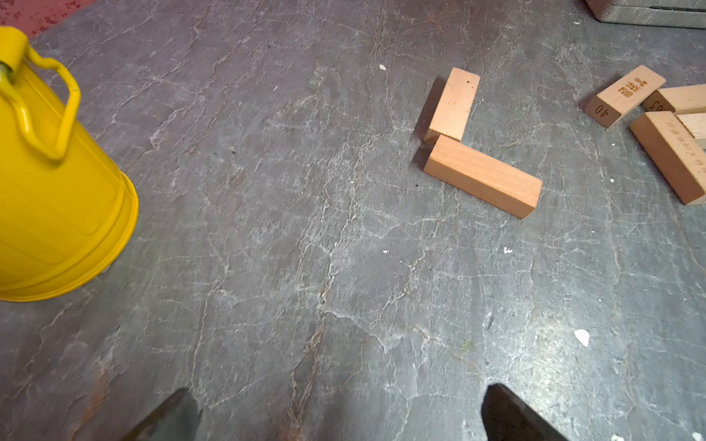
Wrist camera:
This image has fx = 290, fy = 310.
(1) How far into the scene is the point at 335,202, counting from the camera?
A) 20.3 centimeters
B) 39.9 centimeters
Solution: A)
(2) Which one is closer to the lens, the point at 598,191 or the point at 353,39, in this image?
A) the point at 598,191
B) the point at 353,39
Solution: A)
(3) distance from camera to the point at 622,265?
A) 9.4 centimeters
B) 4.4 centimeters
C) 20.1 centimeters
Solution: C)
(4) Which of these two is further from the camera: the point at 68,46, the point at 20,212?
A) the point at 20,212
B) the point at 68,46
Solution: B)
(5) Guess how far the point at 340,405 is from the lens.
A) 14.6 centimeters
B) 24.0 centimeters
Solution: A)
